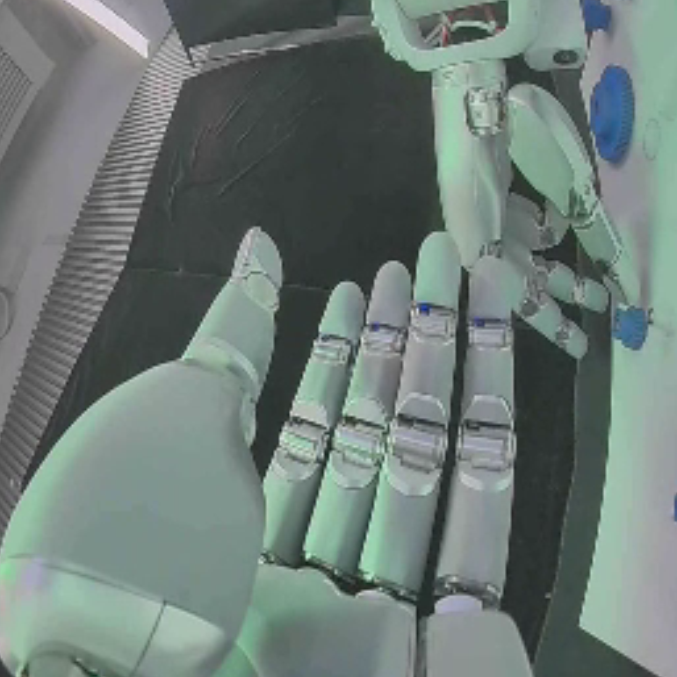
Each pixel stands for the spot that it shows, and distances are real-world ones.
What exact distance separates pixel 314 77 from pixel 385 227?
0.56m

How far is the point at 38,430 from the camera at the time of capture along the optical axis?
37.98 inches

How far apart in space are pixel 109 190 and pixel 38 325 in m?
0.59

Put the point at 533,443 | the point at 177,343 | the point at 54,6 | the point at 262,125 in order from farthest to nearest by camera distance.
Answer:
the point at 54,6 → the point at 262,125 → the point at 177,343 → the point at 533,443

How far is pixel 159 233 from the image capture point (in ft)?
3.54

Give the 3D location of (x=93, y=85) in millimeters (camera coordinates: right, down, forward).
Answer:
(-1437, -1338, 1661)

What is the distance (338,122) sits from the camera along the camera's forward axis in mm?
1008

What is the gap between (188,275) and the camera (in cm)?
97.5

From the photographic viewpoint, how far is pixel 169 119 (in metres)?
1.28

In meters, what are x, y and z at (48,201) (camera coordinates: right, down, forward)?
(-1.516, -0.640, 1.427)

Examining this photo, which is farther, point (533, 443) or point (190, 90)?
point (190, 90)

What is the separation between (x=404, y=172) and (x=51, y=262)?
1525 mm

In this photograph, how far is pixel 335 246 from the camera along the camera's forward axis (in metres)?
0.89

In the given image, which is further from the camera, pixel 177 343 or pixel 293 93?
pixel 293 93

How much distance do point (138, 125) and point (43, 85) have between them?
0.90 metres

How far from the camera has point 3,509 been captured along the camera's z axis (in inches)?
34.42

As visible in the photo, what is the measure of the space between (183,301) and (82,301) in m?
0.54

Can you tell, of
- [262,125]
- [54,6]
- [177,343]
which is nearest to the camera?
[177,343]

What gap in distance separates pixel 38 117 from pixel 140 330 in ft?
5.22

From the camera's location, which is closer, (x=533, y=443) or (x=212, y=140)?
(x=533, y=443)

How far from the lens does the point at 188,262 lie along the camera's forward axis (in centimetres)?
99.7

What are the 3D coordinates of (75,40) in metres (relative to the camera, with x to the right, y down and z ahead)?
(-1.553, -1.617, 1.559)

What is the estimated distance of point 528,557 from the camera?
1.917 feet
